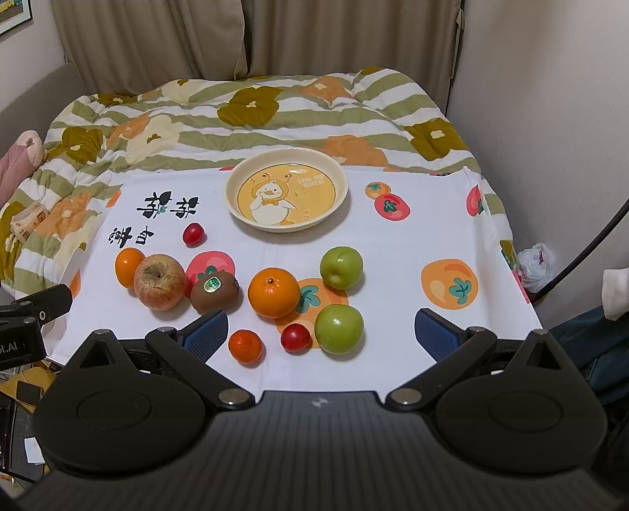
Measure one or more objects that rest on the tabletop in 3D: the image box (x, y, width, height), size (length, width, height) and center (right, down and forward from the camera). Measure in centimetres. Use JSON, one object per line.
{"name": "orange fruit", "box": [228, 330, 35, 34], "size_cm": [3.5, 3.4, 3.1], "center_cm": [-7.6, 10.5, 31.3]}
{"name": "green apple", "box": [314, 304, 50, 51], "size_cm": [5.0, 4.7, 4.4], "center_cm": [2.6, 8.6, 31.8]}
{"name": "small red fruit", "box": [280, 323, 31, 30], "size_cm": [3.1, 2.8, 2.4], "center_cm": [-2.2, 9.6, 32.4]}
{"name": "red yellow apple", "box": [133, 254, 53, 57], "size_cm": [6.5, 6.1, 6.1], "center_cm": [-19.0, 4.5, 33.9]}
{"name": "orange fruit", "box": [248, 268, 52, 50], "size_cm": [5.6, 5.0, 4.7], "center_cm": [-4.6, 5.1, 34.2]}
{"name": "brown kiwi", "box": [190, 270, 50, 45], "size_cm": [6.4, 4.0, 3.8], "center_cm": [-12.2, 5.1, 34.8]}
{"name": "green apple", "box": [320, 246, 43, 44], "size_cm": [4.7, 4.5, 4.7], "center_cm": [3.3, 2.1, 36.3]}
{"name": "small red fruit", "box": [182, 222, 22, 24], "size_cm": [3.1, 2.4, 2.3], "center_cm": [-18.1, -2.7, 41.4]}

